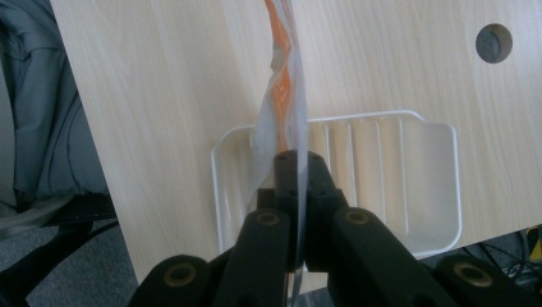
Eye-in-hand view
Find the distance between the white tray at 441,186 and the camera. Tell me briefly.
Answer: About 28.6 cm from the camera.
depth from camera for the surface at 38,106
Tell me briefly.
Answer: It's 35.6 cm away.
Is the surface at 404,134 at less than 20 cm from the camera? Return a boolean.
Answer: False
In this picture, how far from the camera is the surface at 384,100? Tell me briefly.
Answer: Approximately 35.0 cm.
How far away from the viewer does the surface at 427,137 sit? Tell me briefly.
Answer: Around 29.5 cm.
